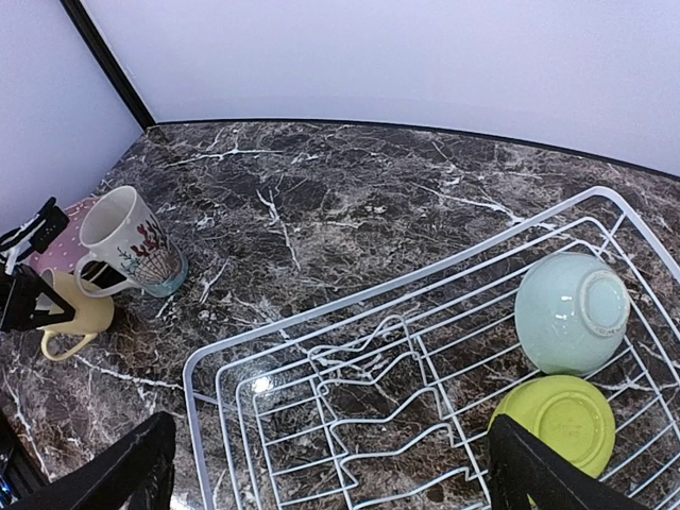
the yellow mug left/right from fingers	308 millimeters to the left
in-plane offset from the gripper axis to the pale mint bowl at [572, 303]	188 millimeters to the right, 50 millimeters down
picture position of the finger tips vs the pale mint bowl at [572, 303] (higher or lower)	lower
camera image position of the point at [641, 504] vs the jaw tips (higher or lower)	lower
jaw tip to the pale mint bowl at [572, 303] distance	239 millimeters
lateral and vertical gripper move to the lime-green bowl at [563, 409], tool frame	170 millimeters to the right, 106 millimeters down
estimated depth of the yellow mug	398 millimeters
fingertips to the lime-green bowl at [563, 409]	216 millimeters
